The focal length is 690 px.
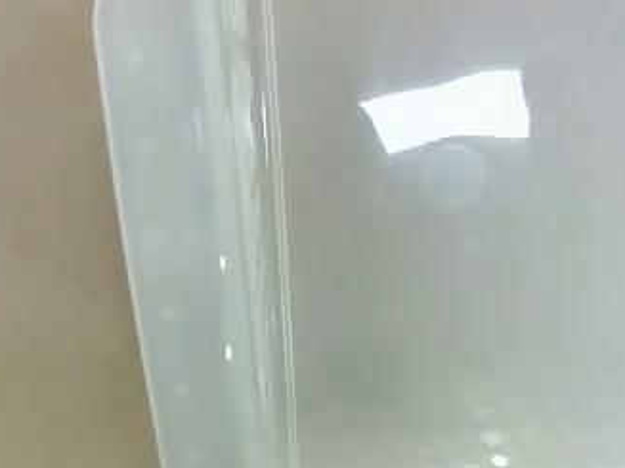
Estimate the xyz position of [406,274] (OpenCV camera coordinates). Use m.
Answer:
(0.026, 0.011, 0.187)

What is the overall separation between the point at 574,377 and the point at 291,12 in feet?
0.440

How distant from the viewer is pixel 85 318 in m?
0.167

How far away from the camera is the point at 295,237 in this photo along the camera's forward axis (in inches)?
7.12

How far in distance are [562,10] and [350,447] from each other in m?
0.139

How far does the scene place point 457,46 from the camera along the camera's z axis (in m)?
0.172

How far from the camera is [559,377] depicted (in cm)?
20.1

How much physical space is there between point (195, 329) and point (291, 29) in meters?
0.099

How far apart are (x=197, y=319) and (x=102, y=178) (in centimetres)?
7.9

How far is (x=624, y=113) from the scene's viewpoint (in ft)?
0.593

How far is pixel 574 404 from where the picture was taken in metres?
0.204

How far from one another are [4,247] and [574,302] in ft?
0.516

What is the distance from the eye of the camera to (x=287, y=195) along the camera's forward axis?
0.177 metres

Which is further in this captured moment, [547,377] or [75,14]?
[547,377]

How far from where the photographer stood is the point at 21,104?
0.489 feet

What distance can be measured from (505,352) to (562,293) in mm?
24

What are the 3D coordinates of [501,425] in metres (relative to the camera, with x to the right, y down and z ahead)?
(0.059, 0.057, 0.203)

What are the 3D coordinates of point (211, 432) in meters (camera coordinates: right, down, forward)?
(-0.014, 0.028, 0.094)

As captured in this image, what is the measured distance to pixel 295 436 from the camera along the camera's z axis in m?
0.196
